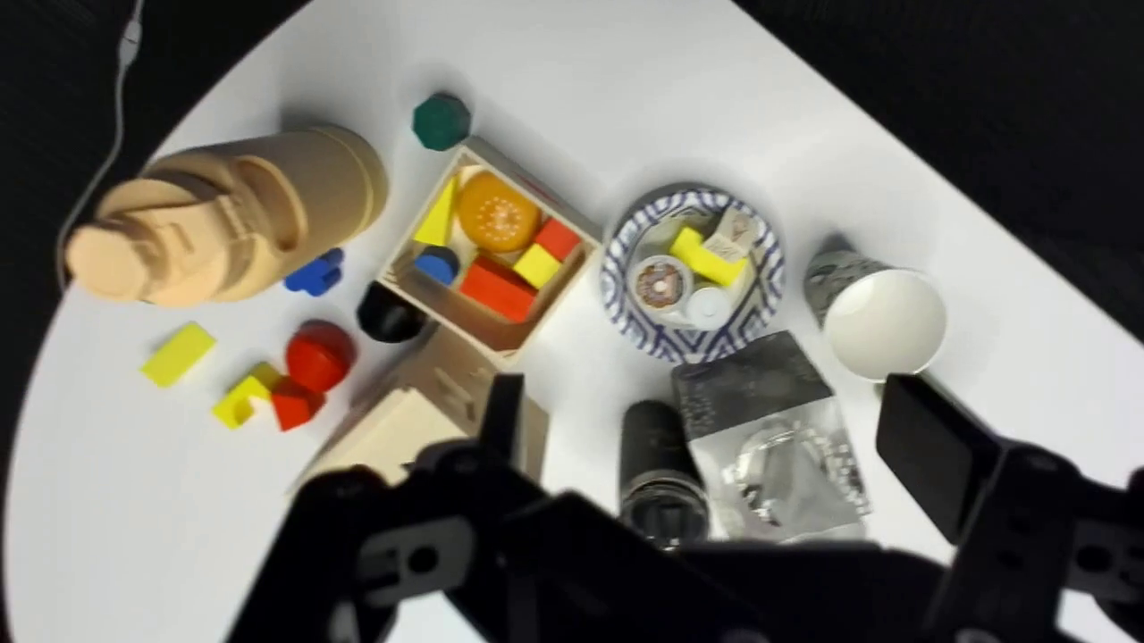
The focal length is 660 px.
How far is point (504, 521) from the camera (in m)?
0.094
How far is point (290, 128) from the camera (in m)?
0.555
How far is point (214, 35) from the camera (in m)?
1.240
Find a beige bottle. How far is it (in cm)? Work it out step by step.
Pixel: (236, 208)
Endpoints: (212, 145), (240, 298)
Size in pixels = sqrt((240 - 212)^2 + (298 - 145)^2) = 156 px
Real size: about 8.9 cm
Depth = focal length * real size / size in pixels = 660 * 8.9 / 156 = 37.7 cm
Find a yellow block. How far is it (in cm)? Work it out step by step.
Pixel: (184, 349)
Endpoints: (151, 380), (204, 330)
Size in pixels = sqrt((204 - 151)^2 + (380 - 330)^2) = 73 px
Real size: about 7.1 cm
Depth = focal length * real size / size in pixels = 660 * 7.1 / 73 = 64.2 cm
